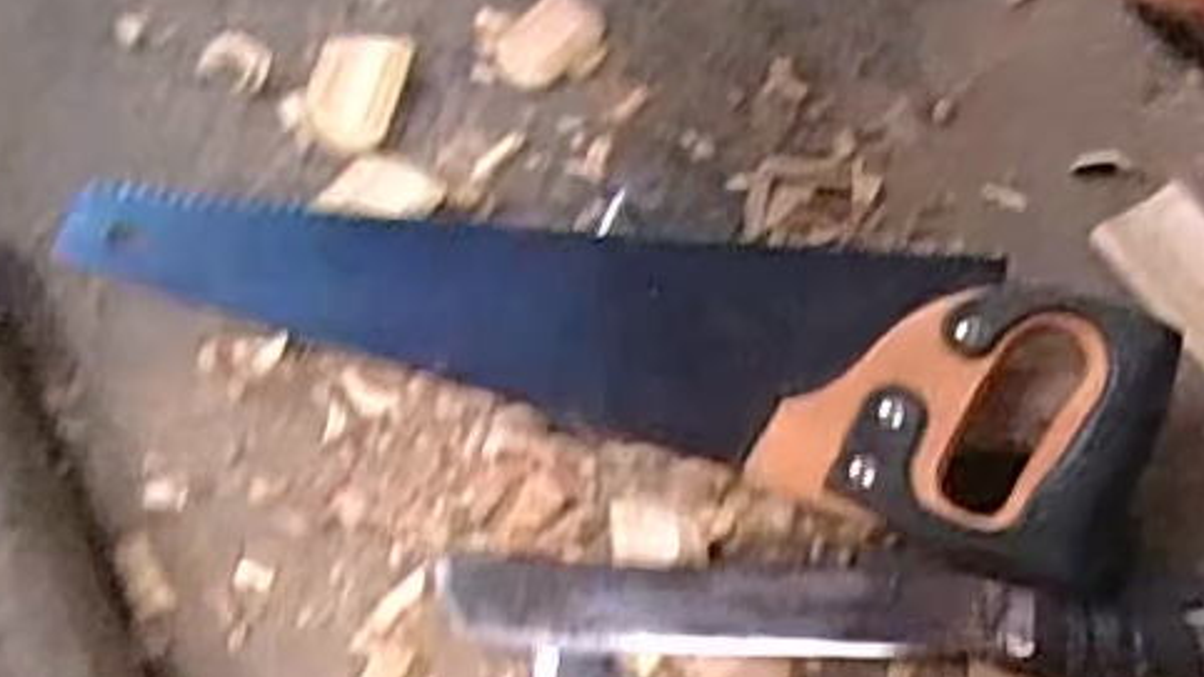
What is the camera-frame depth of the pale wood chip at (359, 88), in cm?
69.8
